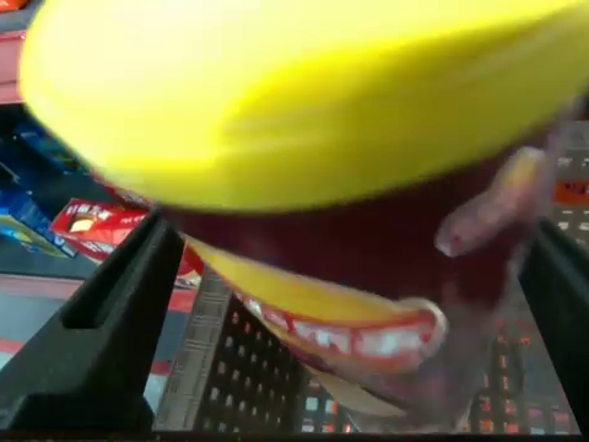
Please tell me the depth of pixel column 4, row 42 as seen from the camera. ~26.0 centimetres
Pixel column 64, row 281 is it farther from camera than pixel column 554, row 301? yes
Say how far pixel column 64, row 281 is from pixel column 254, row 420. ~60.9 centimetres
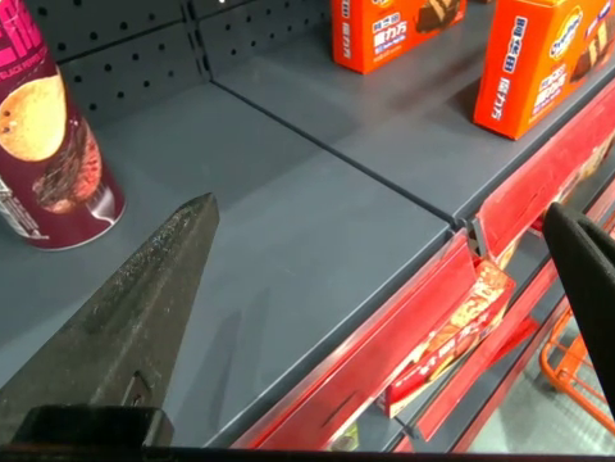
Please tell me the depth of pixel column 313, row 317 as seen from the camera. ~22.2 centimetres
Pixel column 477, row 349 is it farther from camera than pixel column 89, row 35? yes
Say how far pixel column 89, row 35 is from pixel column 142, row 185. ~13.3 centimetres
